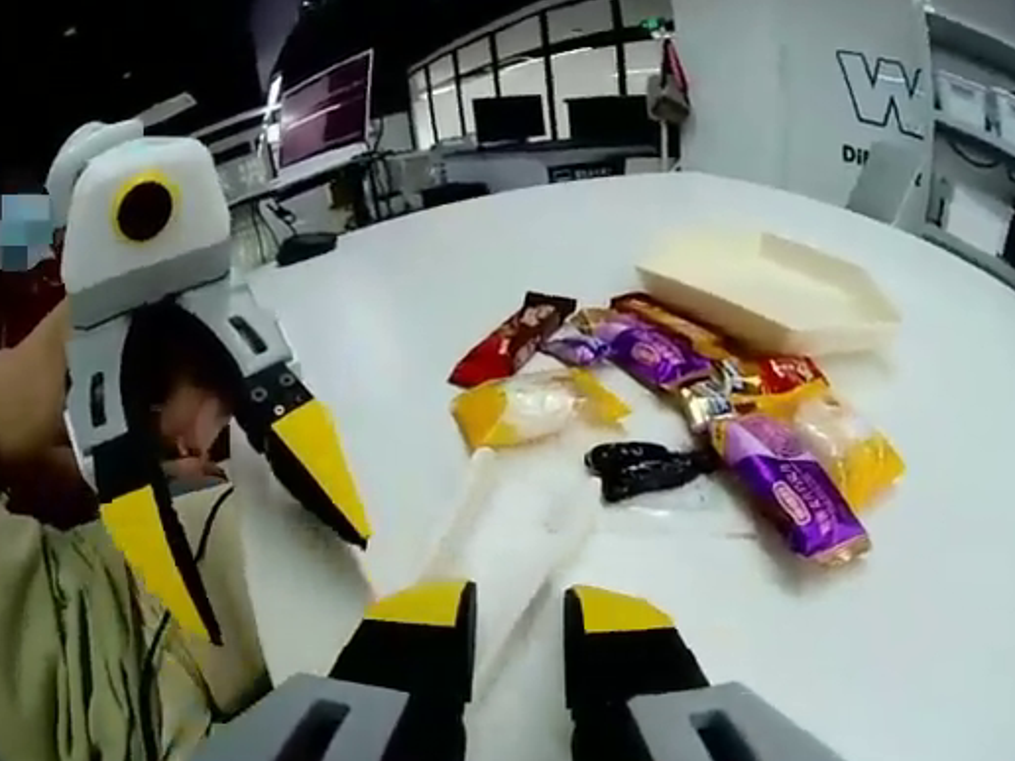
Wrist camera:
With the gripper at the image centre, which of its sides is less likely to bump the tray at (785,297), left or right?
Answer: left
Once the image is turned upside down by a half-turn rotation, is the yellow-wrapped snack at (522,408) on the left or right of the purple packet at (762,451)?
Answer: right
Starting your eye at the yellow-wrapped snack at (522,408) in the image and moving it to the purple packet at (762,451), does your gaze move right or left?
Answer: right
Suppose a depth sensor read the red snack at (510,347) as exactly as far away as the purple packet at (762,451), and the reading for the purple packet at (762,451) was accurate. Was the reading for the red snack at (510,347) too high or too low?
Answer: too low
